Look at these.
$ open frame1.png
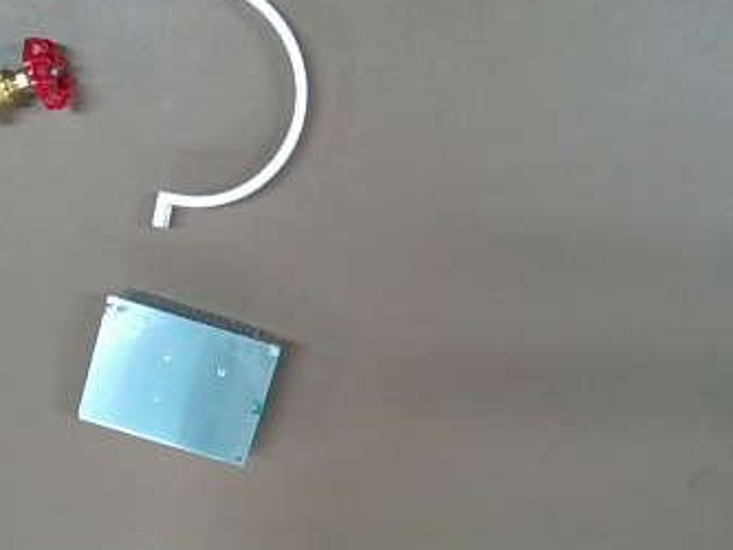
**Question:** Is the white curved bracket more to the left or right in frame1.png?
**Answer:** left

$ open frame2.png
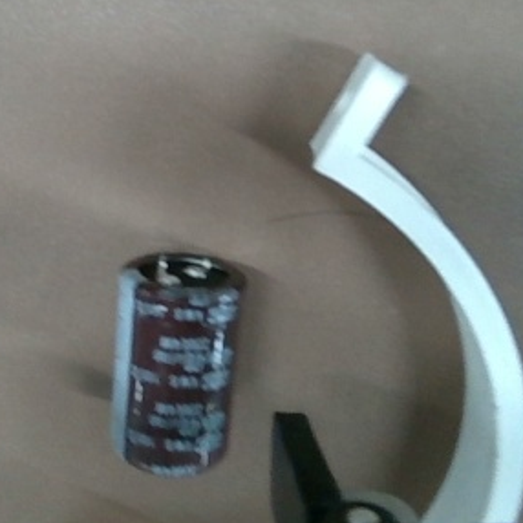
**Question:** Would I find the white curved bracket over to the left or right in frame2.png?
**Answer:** right

